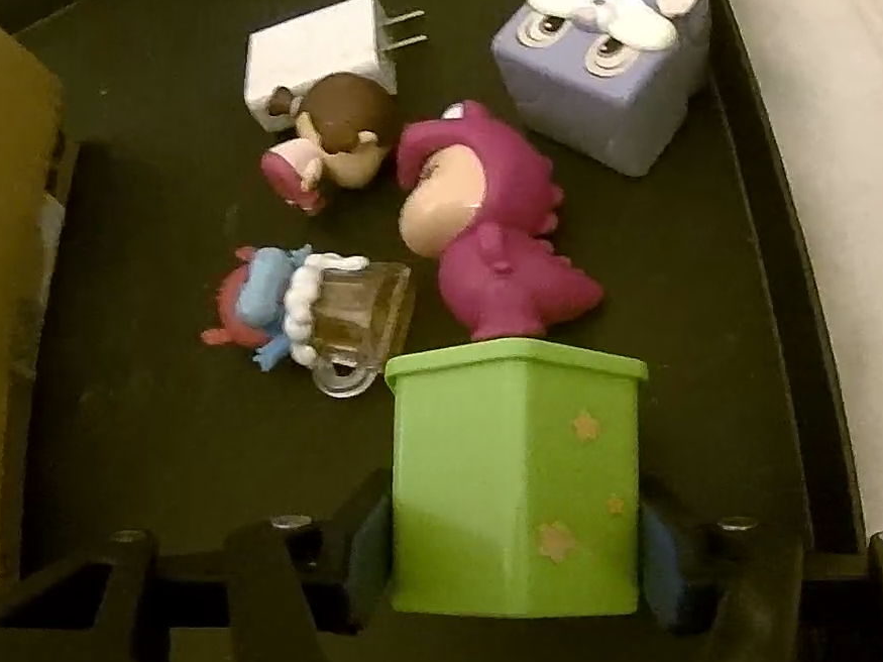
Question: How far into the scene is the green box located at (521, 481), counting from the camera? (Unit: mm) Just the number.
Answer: 111

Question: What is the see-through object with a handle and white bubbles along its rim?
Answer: A toy mug

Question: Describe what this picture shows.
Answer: A gripper holds a green container with star shapes on it above a dark surface with several small toy figures, a white plug adapter and a purple cube with eyes.

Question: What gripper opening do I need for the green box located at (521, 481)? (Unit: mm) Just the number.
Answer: 41

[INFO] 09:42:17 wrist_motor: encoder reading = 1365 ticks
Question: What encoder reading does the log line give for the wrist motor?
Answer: The encoder reading is 1365 ticks.

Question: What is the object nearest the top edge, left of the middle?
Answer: A white plug adapter

